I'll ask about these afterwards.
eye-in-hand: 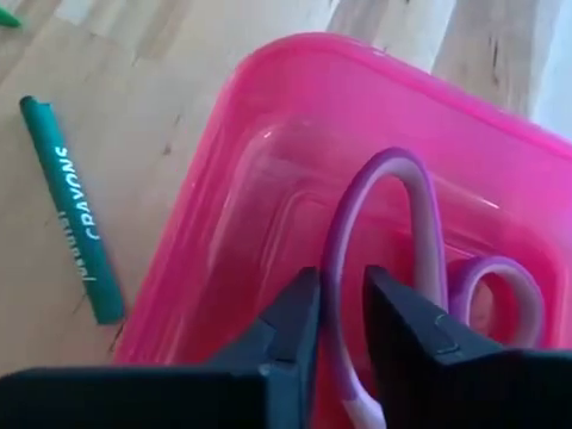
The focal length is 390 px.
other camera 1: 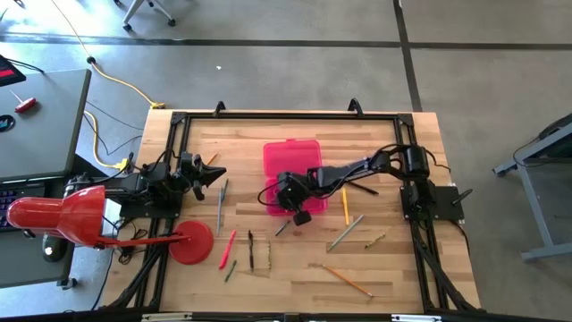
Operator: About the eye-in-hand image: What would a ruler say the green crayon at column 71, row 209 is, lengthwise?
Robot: 7.4 cm
